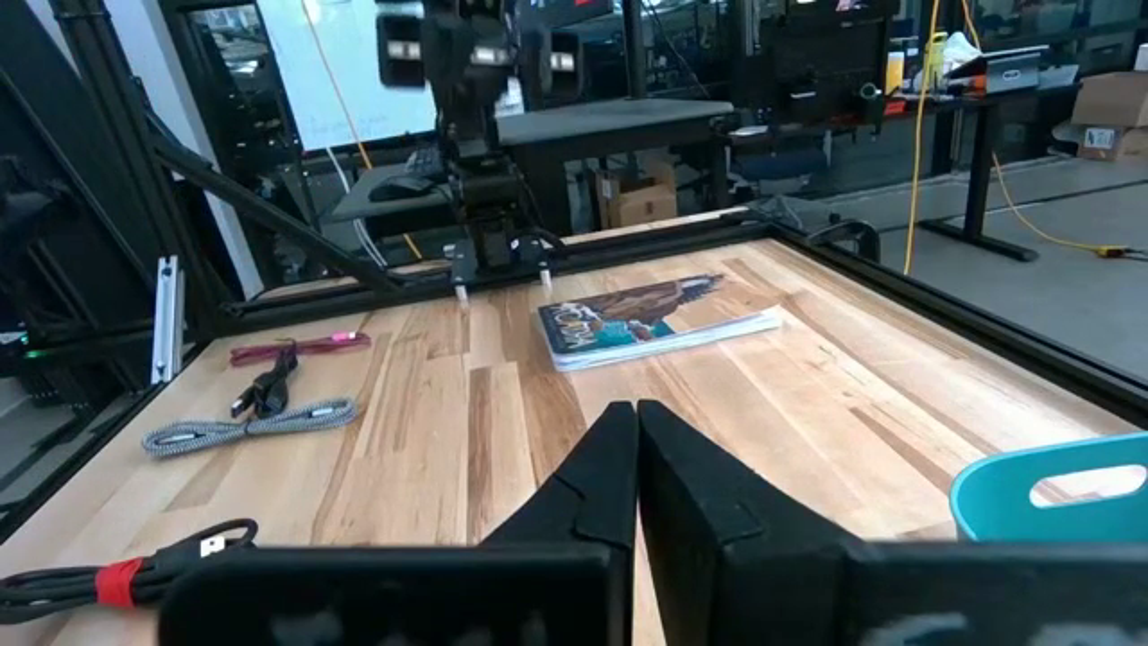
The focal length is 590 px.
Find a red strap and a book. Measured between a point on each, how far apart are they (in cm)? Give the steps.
Red strap: pixel (113, 575), depth ≈ 30.6 cm
Book: pixel (652, 320), depth ≈ 56.7 cm
Difference across the image ≈ 34.3 cm
Depth difference = 56.7 − 30.6 = 26.1 cm
Total distance = √(difference across the image² + depth difference²) = √(34.3² + 26.1²) = 43.1 cm
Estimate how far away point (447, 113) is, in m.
0.611
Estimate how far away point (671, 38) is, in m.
3.420
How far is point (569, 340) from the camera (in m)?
0.544
